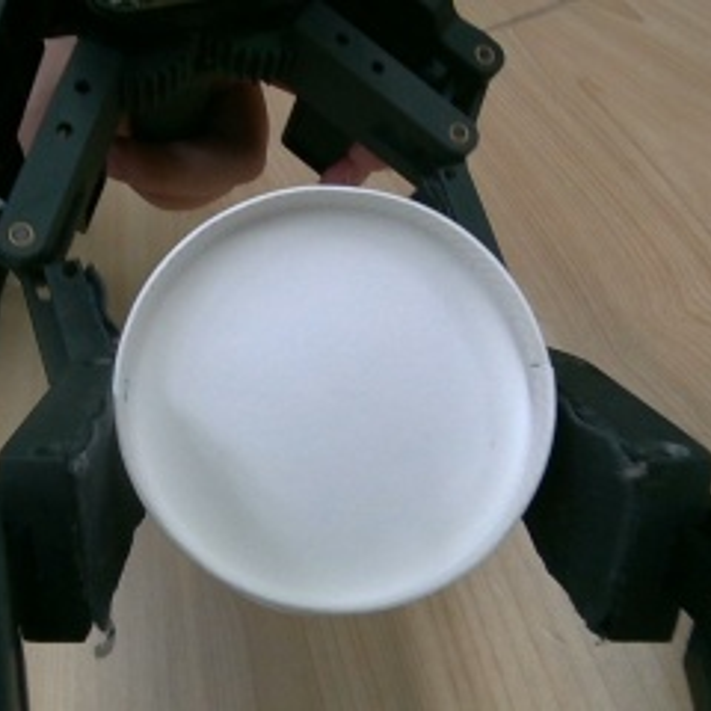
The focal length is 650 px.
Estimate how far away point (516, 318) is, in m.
0.080
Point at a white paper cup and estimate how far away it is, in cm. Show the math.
Position in the image: (336, 389)
Endpoints: (180, 245), (488, 553)
Size in pixels = √((488 − 180)² + (553 − 245)²) = 436 px
True size ≈ 5.3 cm
Distance from the camera = focal length × true size / size in pixels = 650 × 5.3 / 436 = 7.9 cm
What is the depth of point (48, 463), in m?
0.068
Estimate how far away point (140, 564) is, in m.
0.239
